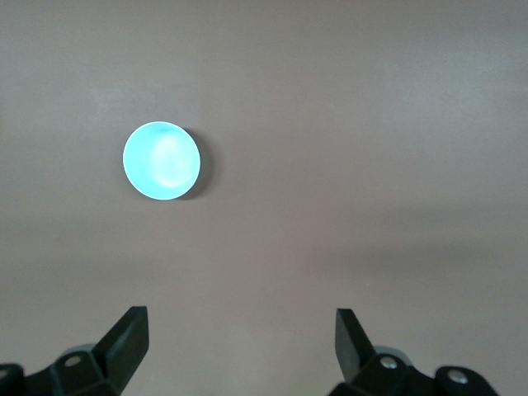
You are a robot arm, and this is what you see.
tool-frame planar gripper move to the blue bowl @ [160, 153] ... Left: 159 millimeters, then up: 93 millimeters.
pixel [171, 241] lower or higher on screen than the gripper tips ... Higher.
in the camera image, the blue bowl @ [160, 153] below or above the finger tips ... Above.
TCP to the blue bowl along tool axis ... 374 millimeters.
